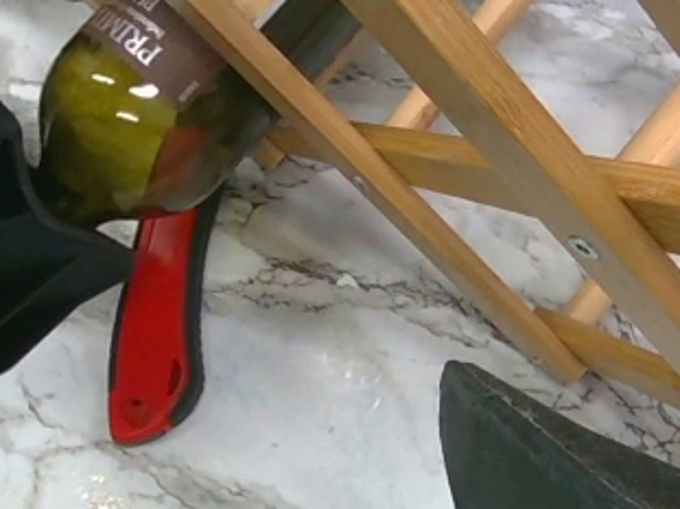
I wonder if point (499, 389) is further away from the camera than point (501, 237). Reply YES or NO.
NO
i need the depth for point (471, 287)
The depth of point (471, 287) is 0.305 m.
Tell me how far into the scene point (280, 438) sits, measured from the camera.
Relative to the camera, point (280, 438) sits at a depth of 0.351 m.
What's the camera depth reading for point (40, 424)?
Along the camera's viewing axis, point (40, 424) is 0.368 m out.
